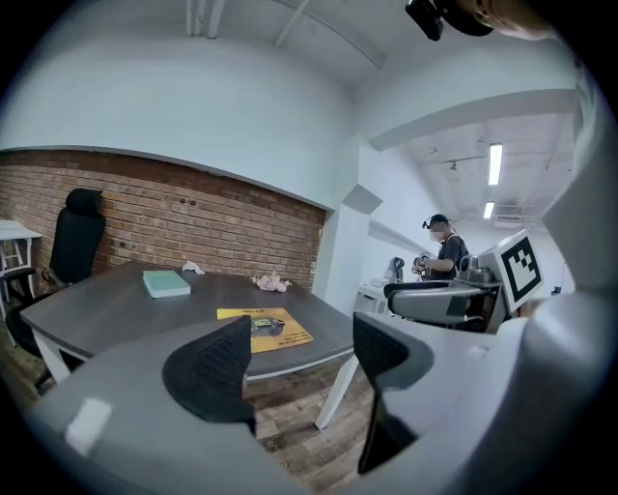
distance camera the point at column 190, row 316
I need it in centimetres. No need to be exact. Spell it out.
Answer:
thirty-nine centimetres
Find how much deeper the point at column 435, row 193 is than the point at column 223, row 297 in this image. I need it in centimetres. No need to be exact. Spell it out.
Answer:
two hundred sixty-one centimetres
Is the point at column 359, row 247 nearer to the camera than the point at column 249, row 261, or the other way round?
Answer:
the point at column 249, row 261
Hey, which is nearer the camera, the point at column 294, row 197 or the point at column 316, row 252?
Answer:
the point at column 294, row 197
